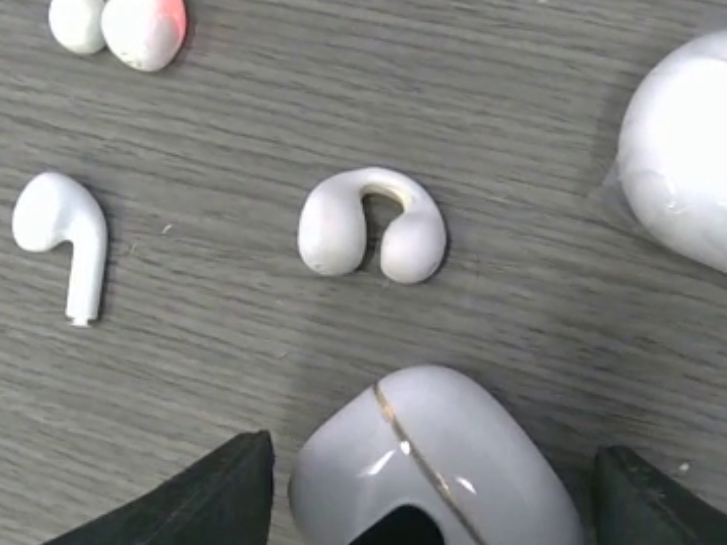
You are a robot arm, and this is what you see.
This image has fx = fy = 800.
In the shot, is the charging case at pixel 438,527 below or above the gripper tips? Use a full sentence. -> The charging case at pixel 438,527 appears below the gripper tips in the shot.
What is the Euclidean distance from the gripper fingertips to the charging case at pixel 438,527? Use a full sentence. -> The Euclidean distance from the gripper fingertips to the charging case at pixel 438,527 is 1.8 cm.
